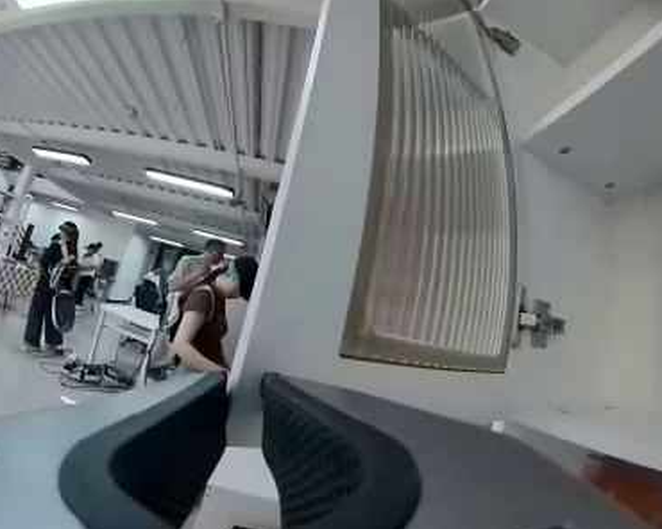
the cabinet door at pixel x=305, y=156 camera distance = 0.12 metres
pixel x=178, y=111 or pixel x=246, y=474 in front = pixel x=246, y=474
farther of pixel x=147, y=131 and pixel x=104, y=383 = pixel x=147, y=131
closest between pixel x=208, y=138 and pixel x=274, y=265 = pixel x=274, y=265
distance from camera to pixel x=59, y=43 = 1.07 metres
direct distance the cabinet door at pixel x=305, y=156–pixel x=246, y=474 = 1.04 metres
